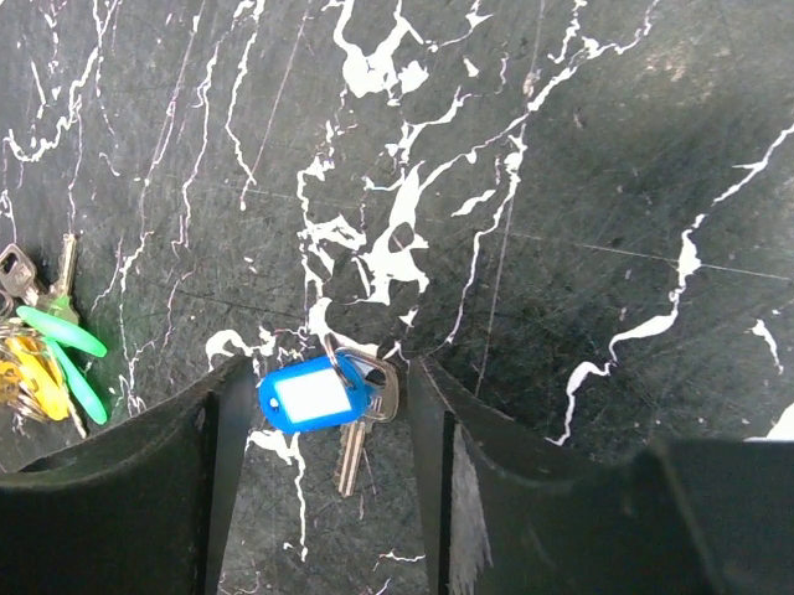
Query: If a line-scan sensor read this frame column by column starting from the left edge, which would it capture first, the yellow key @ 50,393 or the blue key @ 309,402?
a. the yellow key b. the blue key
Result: a
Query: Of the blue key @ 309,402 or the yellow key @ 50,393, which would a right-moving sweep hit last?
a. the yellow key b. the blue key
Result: b
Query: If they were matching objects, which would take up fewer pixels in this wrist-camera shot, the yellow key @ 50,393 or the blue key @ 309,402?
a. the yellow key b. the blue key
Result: a
